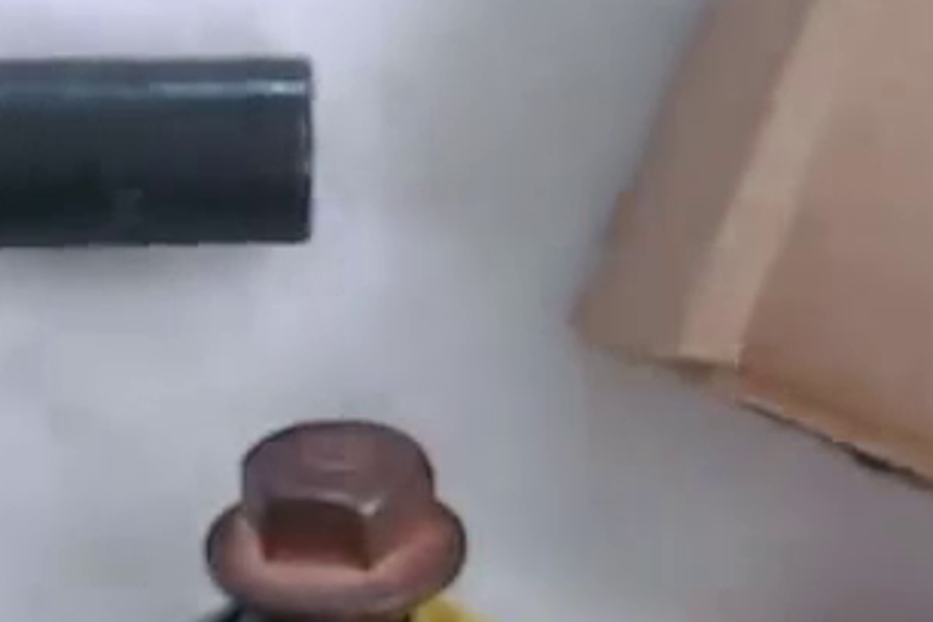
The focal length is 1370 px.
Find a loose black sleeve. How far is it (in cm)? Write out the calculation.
Pixel: (126, 153)
Endpoints: (122, 60), (124, 246)
Span in the image = √((124 - 122)² + (246 - 60)²) = 186 px
Physical span ≈ 1.8 cm
Distance from the camera = focal length × physical span / span in the image = 1370 × 1.8 / 186 = 13.3 cm
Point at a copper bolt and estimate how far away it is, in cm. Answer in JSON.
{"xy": [336, 532], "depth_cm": 11.3}
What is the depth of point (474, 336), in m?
0.149
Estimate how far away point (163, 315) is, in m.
0.147
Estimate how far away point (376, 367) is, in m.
0.149
